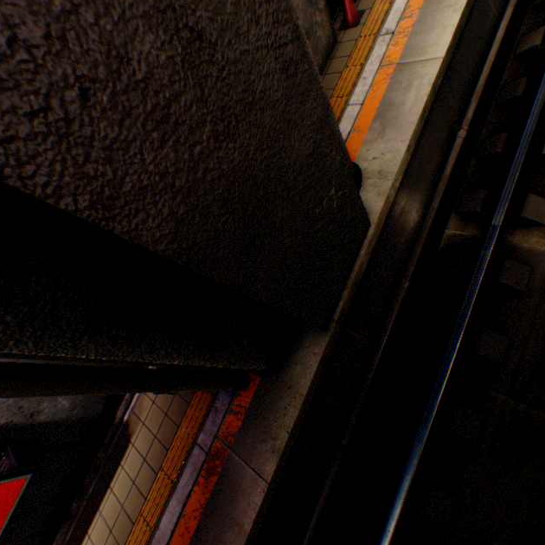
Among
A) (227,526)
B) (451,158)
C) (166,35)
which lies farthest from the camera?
(451,158)

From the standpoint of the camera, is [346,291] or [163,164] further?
[346,291]

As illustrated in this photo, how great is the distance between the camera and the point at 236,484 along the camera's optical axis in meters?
3.35

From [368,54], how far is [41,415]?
7.26 m

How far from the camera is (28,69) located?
0.81 metres

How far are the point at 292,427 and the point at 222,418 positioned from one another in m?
1.00

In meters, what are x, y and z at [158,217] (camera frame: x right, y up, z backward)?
(-0.52, 0.25, -1.26)

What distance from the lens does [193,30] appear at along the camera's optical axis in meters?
1.15

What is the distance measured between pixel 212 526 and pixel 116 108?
4327 mm

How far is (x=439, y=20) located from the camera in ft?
13.6

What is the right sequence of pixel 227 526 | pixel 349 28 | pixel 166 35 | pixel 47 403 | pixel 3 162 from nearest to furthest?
pixel 3 162, pixel 166 35, pixel 227 526, pixel 47 403, pixel 349 28

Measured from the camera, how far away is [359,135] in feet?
13.6

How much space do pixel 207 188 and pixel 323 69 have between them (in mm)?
4898

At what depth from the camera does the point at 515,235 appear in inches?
152

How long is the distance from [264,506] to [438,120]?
594 centimetres

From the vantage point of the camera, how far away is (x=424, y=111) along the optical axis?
12.9 ft

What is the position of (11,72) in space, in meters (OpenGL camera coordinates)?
(-0.75, 0.57, -0.78)

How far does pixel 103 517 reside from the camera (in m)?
4.10

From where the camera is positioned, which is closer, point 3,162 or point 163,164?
point 3,162

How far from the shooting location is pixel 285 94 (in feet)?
5.55

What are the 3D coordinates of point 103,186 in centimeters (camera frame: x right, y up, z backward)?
(-64, 33, -105)

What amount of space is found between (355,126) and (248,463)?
4889mm
